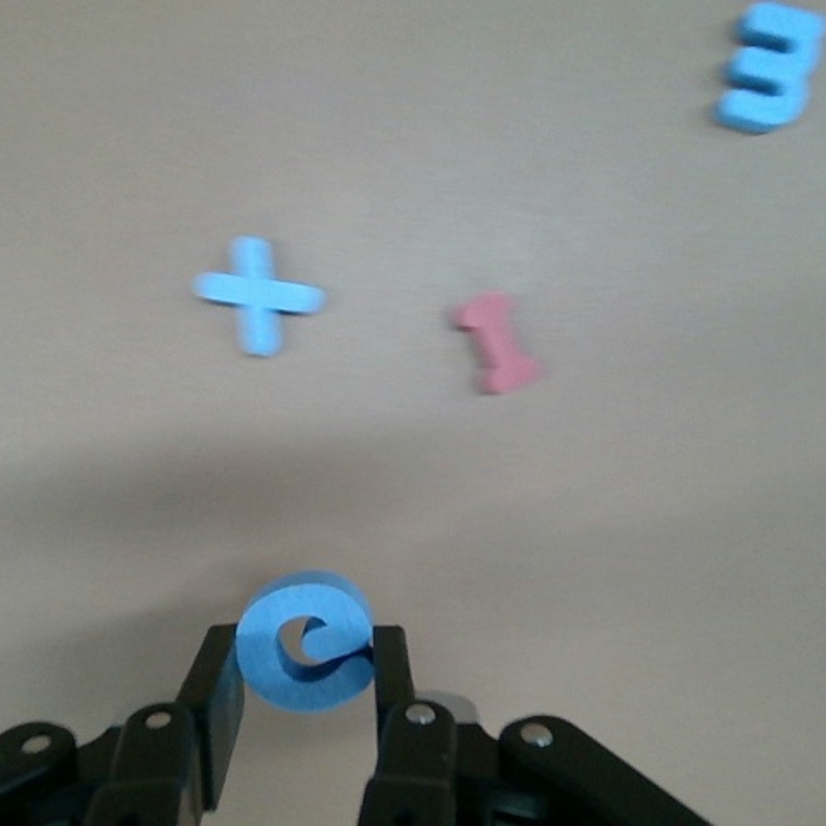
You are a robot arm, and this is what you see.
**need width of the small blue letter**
Roughly 3.1 cm.

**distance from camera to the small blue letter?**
The depth is 15.2 cm.

